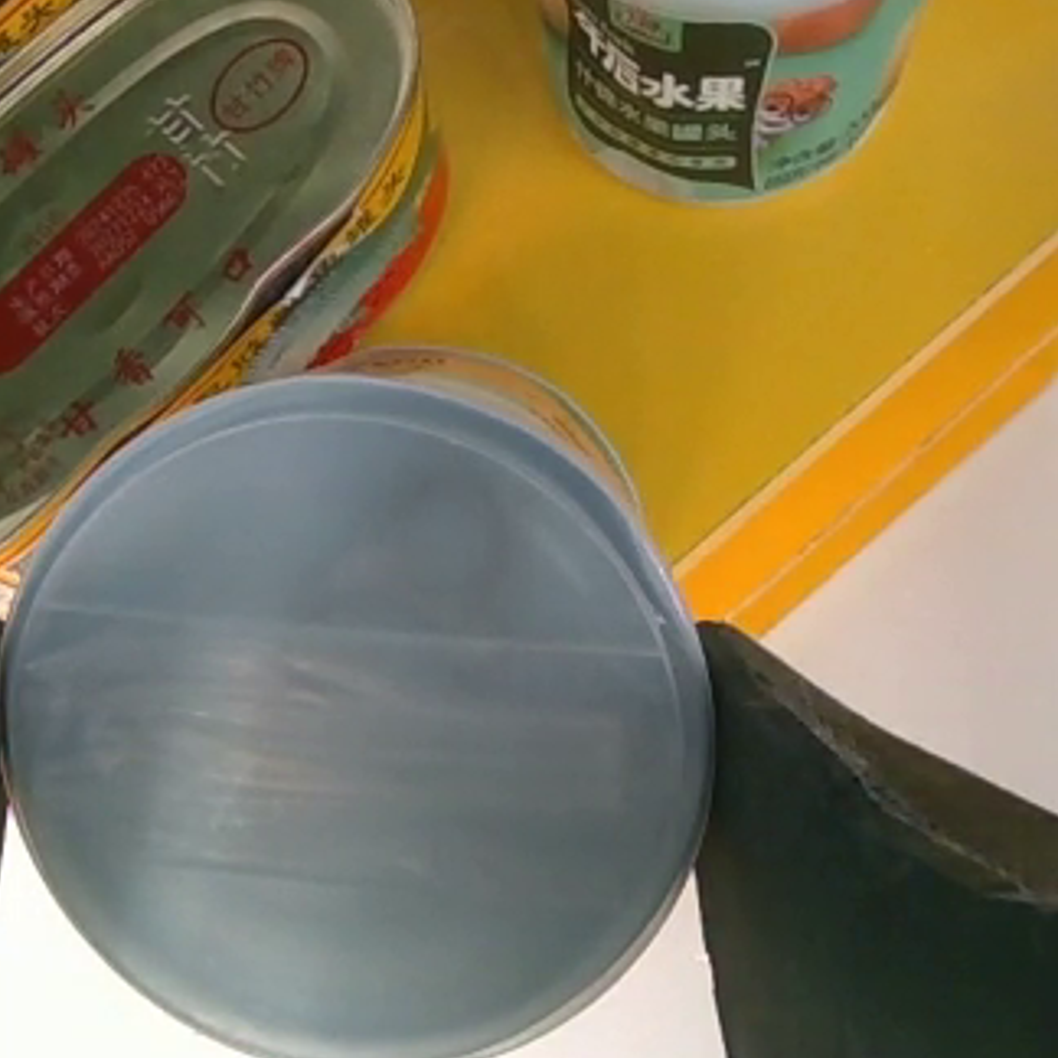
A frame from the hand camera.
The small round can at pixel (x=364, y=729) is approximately 7 cm in width.
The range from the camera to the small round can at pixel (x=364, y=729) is 13 cm.
